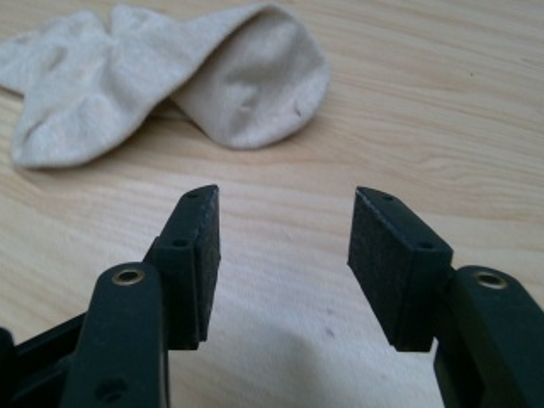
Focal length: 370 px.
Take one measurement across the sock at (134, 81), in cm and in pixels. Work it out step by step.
Physical size: about 15.9 cm
Opposite edges: (20, 93), (326, 63)
Size in pixels = sqrt((326 - 20)^2 + (93 - 63)^2) = 307 px
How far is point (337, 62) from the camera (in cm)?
24.3
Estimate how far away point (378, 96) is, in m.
0.23
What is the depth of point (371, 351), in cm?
12.9
